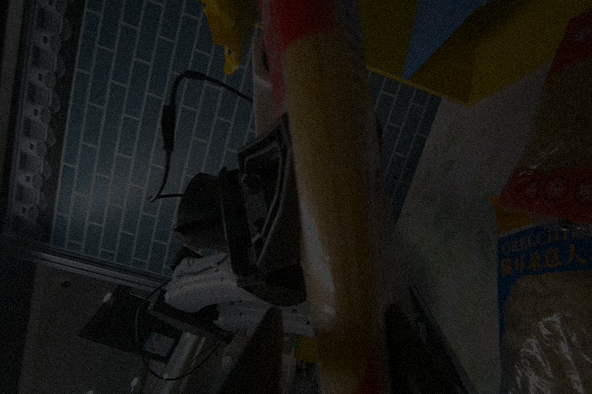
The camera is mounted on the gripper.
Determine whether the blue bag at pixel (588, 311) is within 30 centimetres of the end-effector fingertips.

Yes.

